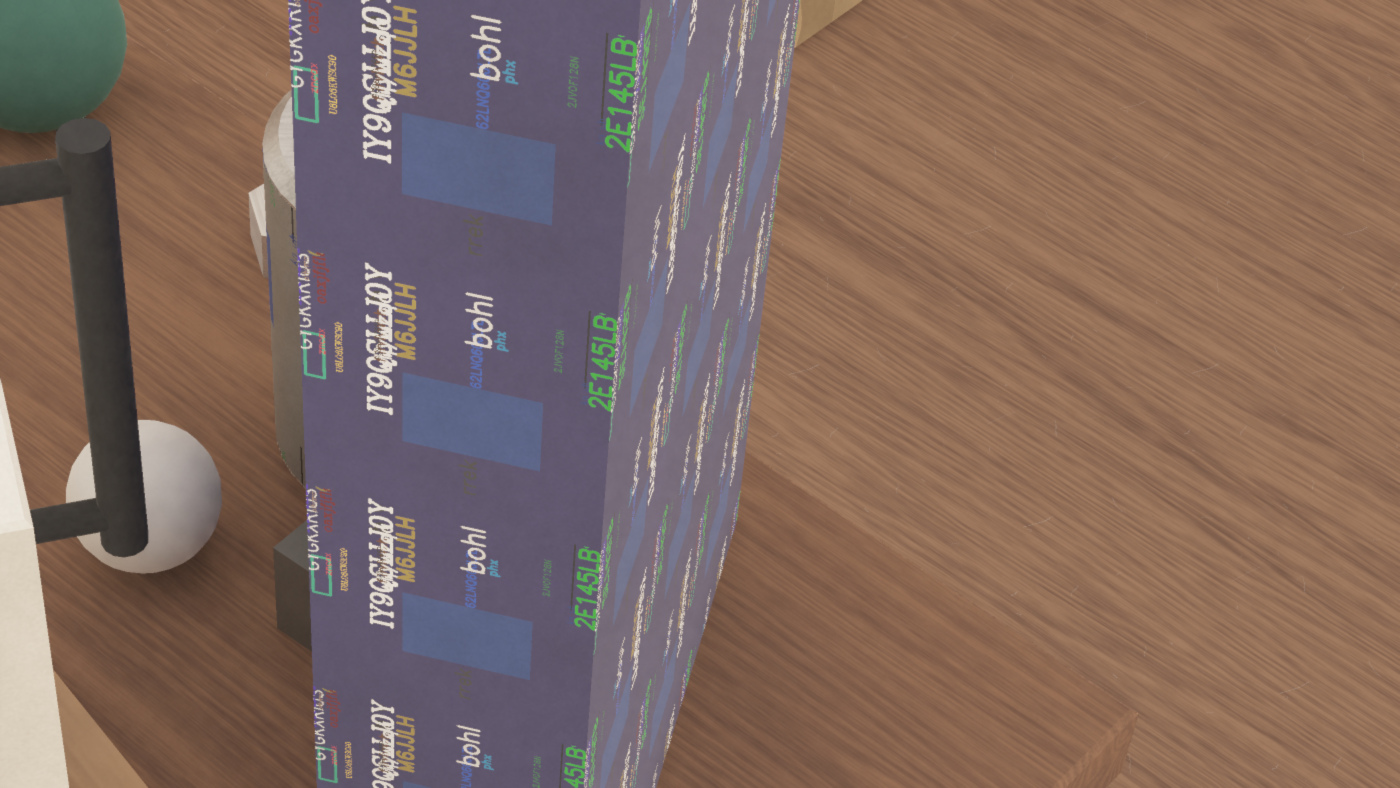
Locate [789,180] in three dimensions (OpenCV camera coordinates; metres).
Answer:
(0.066, -0.158, 2.159)

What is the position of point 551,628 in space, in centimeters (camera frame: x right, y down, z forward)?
(-2.8, 4.4, 54.6)

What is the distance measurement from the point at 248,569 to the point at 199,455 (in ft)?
0.120

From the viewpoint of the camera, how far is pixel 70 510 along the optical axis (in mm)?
659

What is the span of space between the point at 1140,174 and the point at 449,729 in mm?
1677

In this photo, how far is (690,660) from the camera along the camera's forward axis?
74.5cm

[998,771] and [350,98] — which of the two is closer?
[350,98]

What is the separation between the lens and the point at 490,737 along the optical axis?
22.61 inches

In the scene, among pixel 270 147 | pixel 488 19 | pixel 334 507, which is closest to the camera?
pixel 488 19

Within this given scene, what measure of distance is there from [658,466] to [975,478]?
4.555 ft

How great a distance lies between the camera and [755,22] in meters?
0.588

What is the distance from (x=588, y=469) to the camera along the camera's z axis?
1.684ft

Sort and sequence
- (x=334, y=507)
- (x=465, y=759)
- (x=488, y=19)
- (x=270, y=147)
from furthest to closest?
(x=270, y=147), (x=465, y=759), (x=334, y=507), (x=488, y=19)

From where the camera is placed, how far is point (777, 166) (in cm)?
69.4

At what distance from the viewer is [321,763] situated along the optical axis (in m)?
0.593

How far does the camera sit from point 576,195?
0.469m

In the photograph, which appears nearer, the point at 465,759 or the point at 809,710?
the point at 465,759

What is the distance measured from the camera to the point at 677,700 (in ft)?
2.407

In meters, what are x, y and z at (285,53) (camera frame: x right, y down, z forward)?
(-0.315, -0.259, 2.219)

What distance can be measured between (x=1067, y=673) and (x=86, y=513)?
0.261 meters

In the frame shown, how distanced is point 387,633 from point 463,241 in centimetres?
10.7

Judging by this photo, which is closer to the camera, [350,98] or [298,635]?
[350,98]

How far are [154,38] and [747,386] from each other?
1.566 meters
